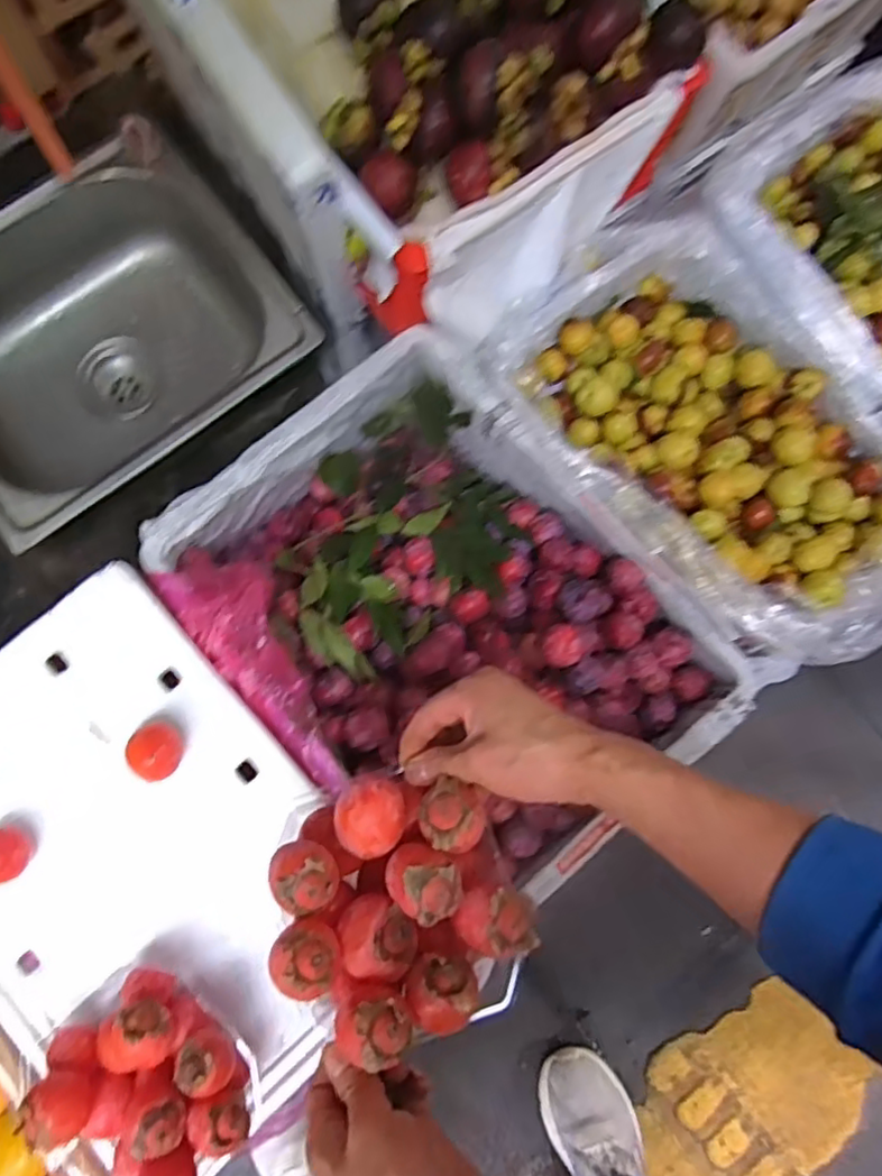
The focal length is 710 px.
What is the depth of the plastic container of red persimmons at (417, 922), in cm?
42.3
